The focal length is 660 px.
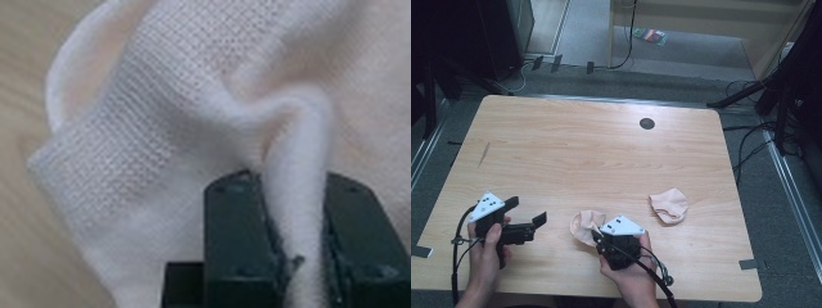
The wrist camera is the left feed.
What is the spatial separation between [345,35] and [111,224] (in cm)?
4.7

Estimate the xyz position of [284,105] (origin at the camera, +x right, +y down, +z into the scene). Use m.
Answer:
(0.012, -0.007, 0.097)

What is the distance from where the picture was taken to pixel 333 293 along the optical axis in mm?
79

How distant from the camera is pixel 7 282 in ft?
0.525

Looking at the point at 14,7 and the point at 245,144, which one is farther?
the point at 14,7

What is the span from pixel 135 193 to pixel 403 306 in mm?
48

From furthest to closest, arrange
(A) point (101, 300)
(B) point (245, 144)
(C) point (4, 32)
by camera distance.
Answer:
(C) point (4, 32), (A) point (101, 300), (B) point (245, 144)

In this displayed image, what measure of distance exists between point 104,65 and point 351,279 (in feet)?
0.220

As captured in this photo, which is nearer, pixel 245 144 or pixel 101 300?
pixel 245 144

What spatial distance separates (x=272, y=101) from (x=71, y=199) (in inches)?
1.45

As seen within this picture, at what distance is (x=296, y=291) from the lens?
82 mm

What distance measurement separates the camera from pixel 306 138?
0.095 m

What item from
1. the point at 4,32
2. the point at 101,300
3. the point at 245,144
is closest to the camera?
the point at 245,144

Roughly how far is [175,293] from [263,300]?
0.014 metres

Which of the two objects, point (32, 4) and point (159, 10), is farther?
point (32, 4)

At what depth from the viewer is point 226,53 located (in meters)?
0.097

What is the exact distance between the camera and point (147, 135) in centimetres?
10.2

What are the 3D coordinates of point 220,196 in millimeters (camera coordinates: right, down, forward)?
(2, 6, 91)

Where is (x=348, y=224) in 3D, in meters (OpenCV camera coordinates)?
(0.018, 0.009, 0.084)

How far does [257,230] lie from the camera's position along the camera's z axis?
0.274 ft

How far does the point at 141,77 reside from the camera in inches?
3.91

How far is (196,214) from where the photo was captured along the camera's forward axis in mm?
104

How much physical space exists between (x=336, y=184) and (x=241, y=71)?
0.070 ft
